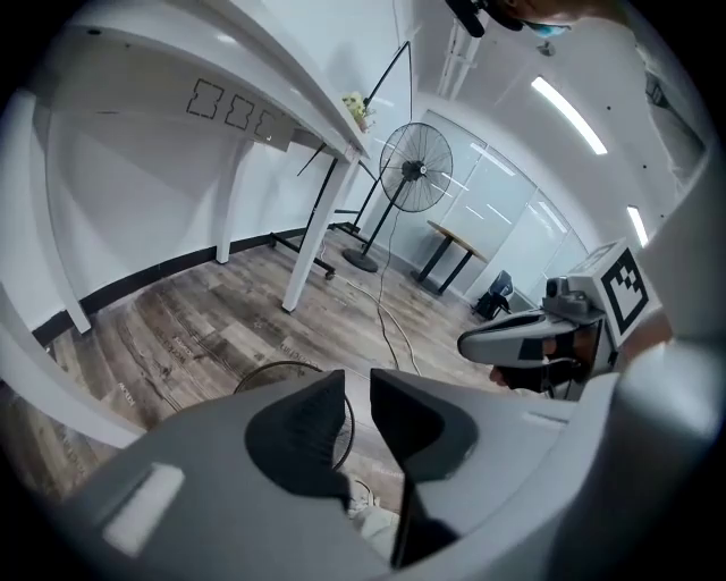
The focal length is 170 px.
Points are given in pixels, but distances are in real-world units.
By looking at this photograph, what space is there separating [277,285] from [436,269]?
2.663 meters

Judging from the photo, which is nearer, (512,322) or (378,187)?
(512,322)

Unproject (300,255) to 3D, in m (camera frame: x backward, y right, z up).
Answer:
(-0.656, -0.228, 0.128)

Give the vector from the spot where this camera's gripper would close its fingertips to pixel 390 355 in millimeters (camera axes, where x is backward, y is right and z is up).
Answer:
(-771, 173, -314)

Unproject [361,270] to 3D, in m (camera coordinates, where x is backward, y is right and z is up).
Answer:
(-1.640, 0.038, 0.168)

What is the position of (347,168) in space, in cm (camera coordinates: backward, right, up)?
(-48.9, -3.1, 38.9)

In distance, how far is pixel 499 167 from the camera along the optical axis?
6.357 ft

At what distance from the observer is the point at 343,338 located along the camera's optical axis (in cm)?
83.2

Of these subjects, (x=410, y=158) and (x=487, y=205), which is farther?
(x=487, y=205)

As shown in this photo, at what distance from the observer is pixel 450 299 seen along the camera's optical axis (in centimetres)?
241.9

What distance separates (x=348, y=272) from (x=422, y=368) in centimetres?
93.4

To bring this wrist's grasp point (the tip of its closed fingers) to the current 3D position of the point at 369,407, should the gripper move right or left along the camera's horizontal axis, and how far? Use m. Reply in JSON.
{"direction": "right", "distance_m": 0.039}

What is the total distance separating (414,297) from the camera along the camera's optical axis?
1731 mm

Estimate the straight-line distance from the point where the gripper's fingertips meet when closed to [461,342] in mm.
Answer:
102

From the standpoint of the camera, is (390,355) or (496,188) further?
(496,188)

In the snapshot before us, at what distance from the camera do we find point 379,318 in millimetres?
1122

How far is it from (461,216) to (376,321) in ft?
8.190

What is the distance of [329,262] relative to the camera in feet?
4.771

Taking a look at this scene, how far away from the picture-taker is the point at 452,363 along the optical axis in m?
1.070

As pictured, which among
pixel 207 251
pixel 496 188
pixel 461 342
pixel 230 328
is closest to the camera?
pixel 461 342

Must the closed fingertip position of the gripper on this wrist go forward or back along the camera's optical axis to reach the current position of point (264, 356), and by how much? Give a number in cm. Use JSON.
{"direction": "forward", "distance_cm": 45.7}

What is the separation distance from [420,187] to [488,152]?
2010mm

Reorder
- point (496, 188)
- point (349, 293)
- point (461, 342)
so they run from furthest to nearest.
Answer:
1. point (496, 188)
2. point (349, 293)
3. point (461, 342)

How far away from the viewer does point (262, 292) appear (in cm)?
81.5

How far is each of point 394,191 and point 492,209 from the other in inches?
79.21

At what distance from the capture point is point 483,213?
2.304 metres

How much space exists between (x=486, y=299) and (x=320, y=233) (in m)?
2.871
